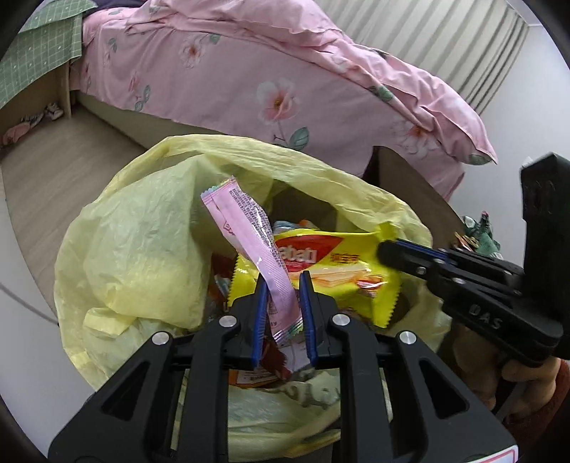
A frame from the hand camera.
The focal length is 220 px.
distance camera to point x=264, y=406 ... 80 mm
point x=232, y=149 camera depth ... 163 mm
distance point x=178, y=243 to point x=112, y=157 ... 948 mm
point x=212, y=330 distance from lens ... 71 mm
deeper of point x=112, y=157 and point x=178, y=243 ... point x=112, y=157
